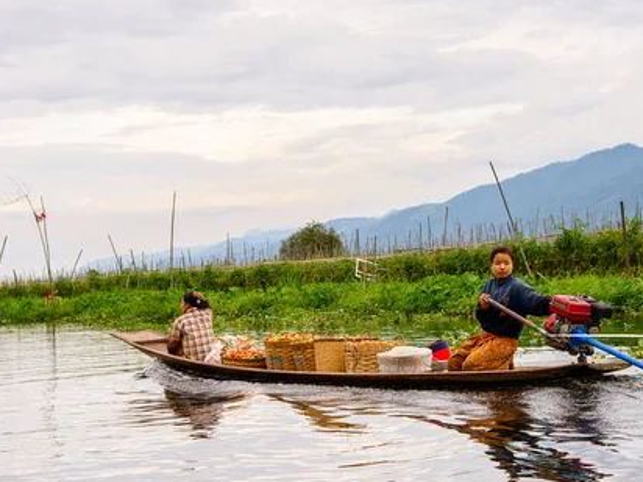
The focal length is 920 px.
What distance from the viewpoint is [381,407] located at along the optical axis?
7535 millimetres

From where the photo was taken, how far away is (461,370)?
8.10 meters

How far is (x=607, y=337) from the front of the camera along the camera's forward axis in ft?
38.7

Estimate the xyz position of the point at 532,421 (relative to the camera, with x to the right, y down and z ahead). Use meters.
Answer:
(1.50, 1.29, 6.45)

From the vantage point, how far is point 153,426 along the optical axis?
7.62 meters

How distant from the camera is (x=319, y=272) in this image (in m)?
28.4

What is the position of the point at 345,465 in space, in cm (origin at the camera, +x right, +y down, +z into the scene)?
(15, 139, 569)

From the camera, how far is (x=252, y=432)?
6968 mm

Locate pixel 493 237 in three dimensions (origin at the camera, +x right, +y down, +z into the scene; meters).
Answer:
(5.55, -0.10, 29.35)

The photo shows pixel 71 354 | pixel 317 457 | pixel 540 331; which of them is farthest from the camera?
pixel 71 354

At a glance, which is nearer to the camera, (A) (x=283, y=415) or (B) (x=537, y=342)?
(A) (x=283, y=415)

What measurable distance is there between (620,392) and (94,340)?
12124mm

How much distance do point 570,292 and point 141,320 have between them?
34.2 feet

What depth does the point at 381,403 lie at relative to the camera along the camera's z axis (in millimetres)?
7718

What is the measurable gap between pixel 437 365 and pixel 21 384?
5625 millimetres

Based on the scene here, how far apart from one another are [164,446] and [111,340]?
1086 centimetres

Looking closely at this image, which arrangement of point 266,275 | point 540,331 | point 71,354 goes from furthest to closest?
1. point 266,275
2. point 71,354
3. point 540,331

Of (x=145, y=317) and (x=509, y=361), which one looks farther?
(x=145, y=317)

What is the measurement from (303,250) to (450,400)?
32849 millimetres

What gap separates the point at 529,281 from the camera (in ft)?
57.4

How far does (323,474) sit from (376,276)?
19.0 metres

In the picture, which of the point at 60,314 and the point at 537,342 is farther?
the point at 60,314

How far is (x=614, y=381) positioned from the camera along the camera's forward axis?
7.58 metres
